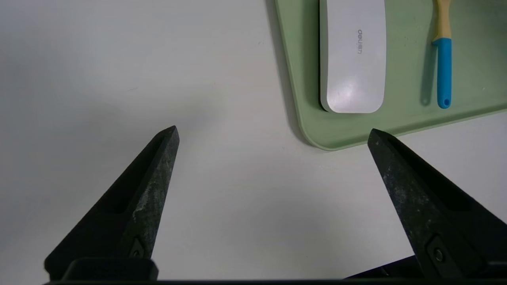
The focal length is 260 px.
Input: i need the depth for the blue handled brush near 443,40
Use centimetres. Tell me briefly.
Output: Its depth is about 27.1 cm.
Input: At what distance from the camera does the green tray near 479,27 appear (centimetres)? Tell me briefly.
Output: 29.5 cm from the camera.
